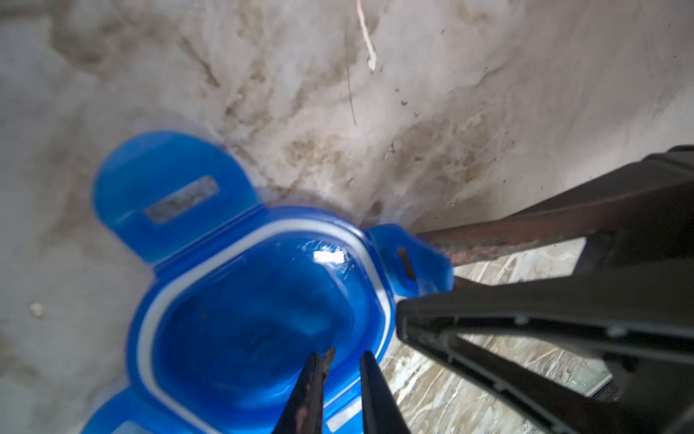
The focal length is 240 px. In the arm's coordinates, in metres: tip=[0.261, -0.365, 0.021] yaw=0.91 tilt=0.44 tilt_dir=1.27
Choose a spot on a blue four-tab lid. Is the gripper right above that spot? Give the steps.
Blue four-tab lid: pixel (254, 319)
Where the gripper would land: (340, 359)
Offset right in the picture ≈ -0.030 m
Offset up in the picture ≈ 0.026 m
Picture right, in the arm's axes = (cos(yaw), sin(yaw)) = (cos(0.91), sin(0.91)) = (0.614, 0.790)
Picture up, in the arm's axes = (-sin(yaw), cos(yaw)) = (-0.790, 0.614)
Move = offset right × picture right + offset up × picture up = -0.030 × (0.614, 0.790) + 0.026 × (-0.790, 0.614) = (-0.039, -0.008) m
Target = tip + move = (0.261, -0.365) + (-0.039, -0.008) = (0.222, -0.373) m
Length of the move = √((-0.039)² + (-0.008)²) = 0.040 m
Lined up (within 0.02 m)? 0.040 ≥ 0.02, so no
